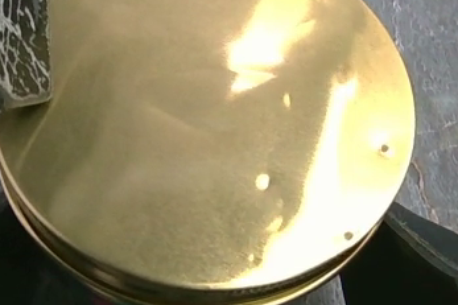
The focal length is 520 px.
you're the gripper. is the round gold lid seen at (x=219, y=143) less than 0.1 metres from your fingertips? yes
